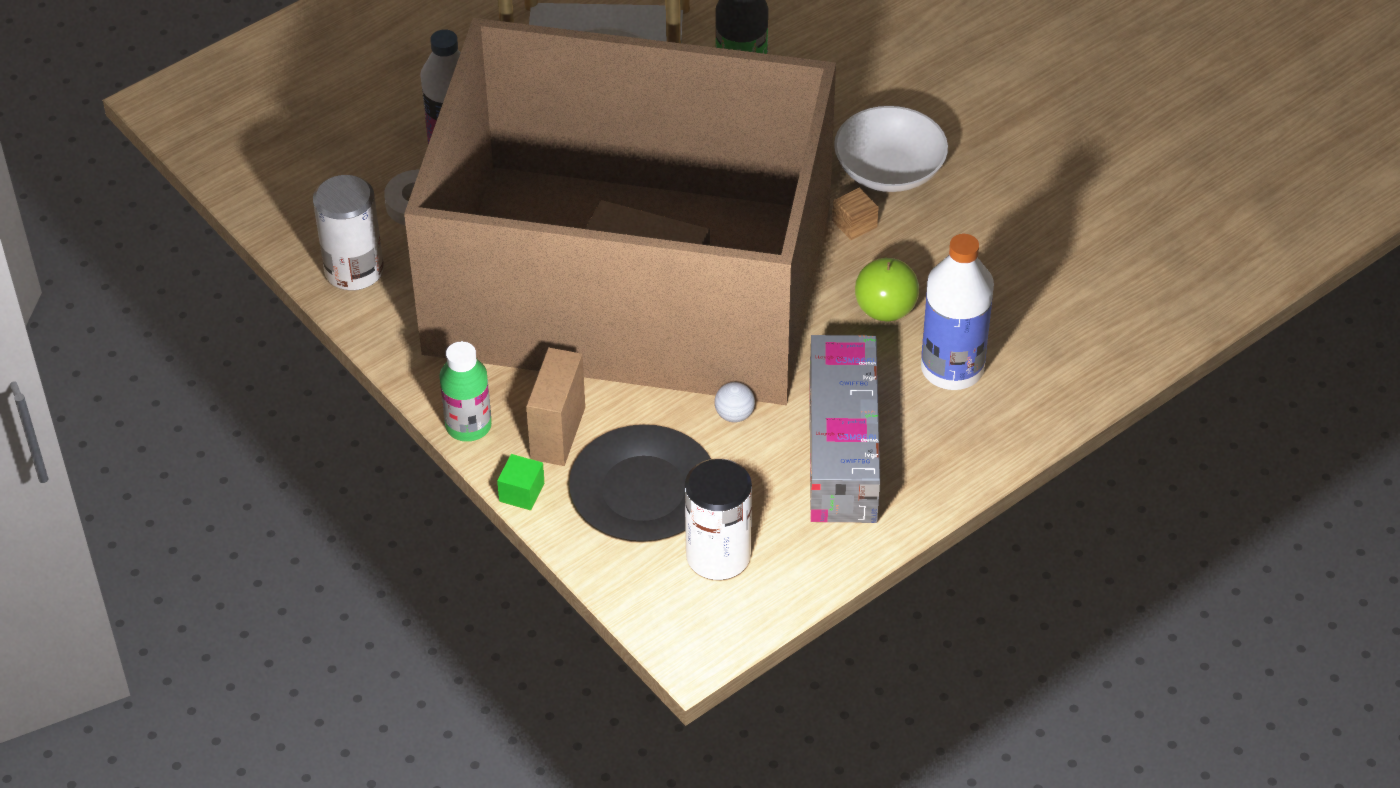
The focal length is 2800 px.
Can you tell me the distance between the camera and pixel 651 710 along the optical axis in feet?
11.593

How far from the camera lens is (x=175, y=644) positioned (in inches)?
141.83

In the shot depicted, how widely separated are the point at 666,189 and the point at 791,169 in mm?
154

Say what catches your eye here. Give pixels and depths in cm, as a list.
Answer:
- can (718,518): 275.3 cm
- bottle (465,394): 289.6 cm

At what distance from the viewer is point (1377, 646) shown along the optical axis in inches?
141.38

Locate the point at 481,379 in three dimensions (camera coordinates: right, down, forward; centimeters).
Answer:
(-22.6, -1.5, 289.9)

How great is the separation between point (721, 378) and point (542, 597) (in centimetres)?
76.8

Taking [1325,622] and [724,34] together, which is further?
[1325,622]

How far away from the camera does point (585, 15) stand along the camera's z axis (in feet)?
11.062

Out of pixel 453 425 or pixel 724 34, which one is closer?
pixel 453 425

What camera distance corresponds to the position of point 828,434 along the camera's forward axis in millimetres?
2866

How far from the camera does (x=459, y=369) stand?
288.0 centimetres

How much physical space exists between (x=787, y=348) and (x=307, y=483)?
1.071 metres

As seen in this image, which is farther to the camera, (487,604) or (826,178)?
(487,604)

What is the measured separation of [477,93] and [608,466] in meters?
0.457

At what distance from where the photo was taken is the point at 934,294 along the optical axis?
2.905m

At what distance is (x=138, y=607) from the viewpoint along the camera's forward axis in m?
3.640

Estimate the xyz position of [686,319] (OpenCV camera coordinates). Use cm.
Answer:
(-1.4, -7.7, 290.8)
